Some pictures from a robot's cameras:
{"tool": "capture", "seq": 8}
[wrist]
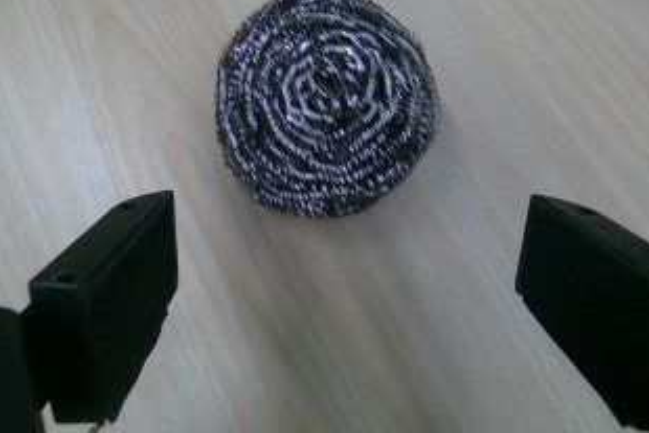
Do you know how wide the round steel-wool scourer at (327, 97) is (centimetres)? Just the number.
5.8
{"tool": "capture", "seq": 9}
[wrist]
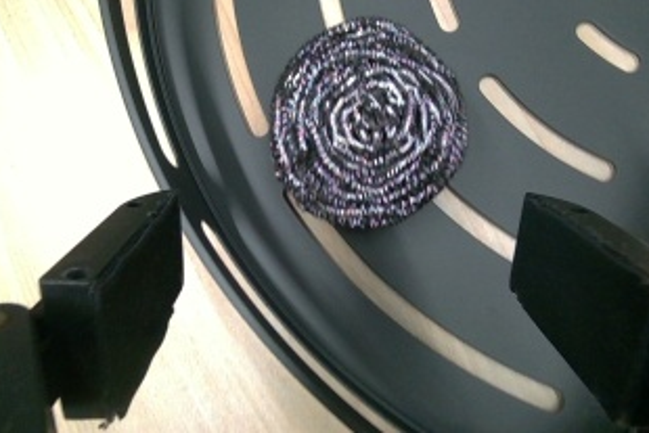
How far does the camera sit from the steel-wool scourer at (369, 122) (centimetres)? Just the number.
13.1
